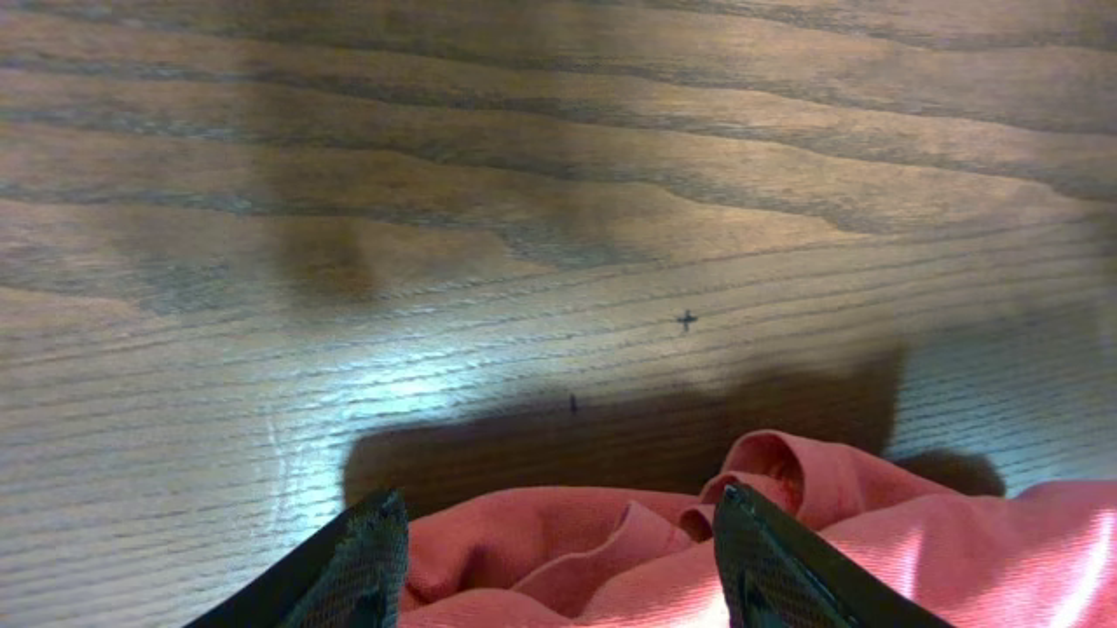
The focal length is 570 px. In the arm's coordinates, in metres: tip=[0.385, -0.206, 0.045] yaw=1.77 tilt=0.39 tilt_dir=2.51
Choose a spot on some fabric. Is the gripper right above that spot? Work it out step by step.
Fabric: at (536, 557)
Spot straight below the gripper: (498, 408)
Offset right in the picture ≈ 0.006 m
Offset up in the picture ≈ -0.032 m
Picture right, in the arm's axes = (cos(yaw), sin(yaw)) = (cos(1.77), sin(1.77)) = (-0.198, 0.980)
Picture up, in the arm's axes = (-sin(yaw), cos(yaw)) = (-0.980, -0.198)
Move = offset right × picture right + offset up × picture up = 0.006 × (-0.198, 0.980) + (-0.032) × (-0.980, -0.198) = (0.030, 0.012) m
Target = tip + move = (0.385, -0.206) + (0.030, 0.012) = (0.415, -0.194) m
Length of the move = √(0.030² + 0.012²) = 0.032 m
Lined up (within 0.02 m)? 0.032 ≥ 0.02, so no
